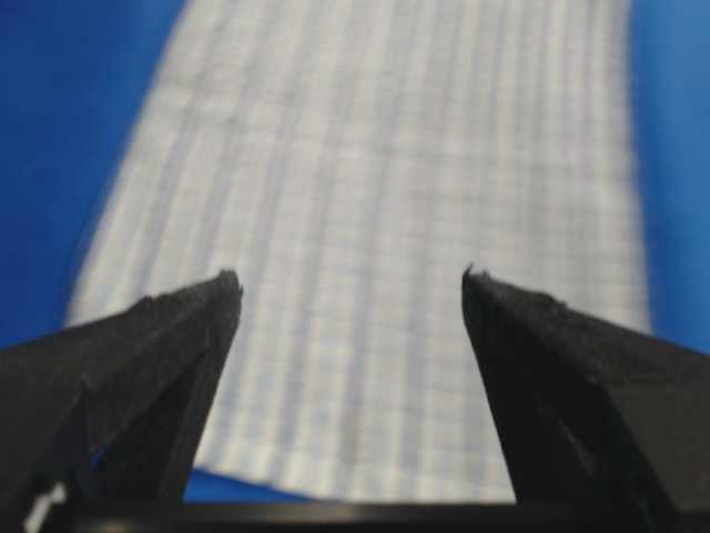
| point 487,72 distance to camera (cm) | 42.1 |
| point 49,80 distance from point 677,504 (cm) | 39.8 |
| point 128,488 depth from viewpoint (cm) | 12.4 |
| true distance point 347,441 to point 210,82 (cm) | 22.4 |
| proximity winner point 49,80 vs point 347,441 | point 347,441 |
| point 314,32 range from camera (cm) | 43.4 |
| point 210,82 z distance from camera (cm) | 40.7 |
